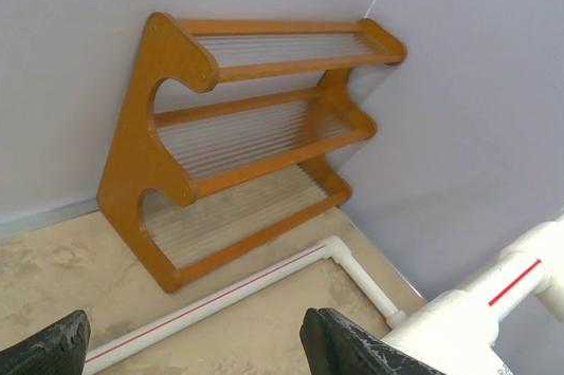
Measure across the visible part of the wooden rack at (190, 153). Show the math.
True size ≈ 36.2 cm
Edges: (209, 270), (280, 21)
Apparent size = √((280 − 209)² + (270 − 21)²) = 259 px
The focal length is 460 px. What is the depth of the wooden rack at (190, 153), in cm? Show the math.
Distance from the camera = focal length × true size / apparent size = 460 × 36.2 / 259 = 64.3 cm
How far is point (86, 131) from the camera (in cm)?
56.5
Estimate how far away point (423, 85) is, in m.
0.776
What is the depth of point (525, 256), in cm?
27.4
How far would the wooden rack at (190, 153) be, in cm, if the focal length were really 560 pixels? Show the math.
Distance from the camera = focal length × true size / apparent size = 560 × 36.2 / 259 = 78.3 cm
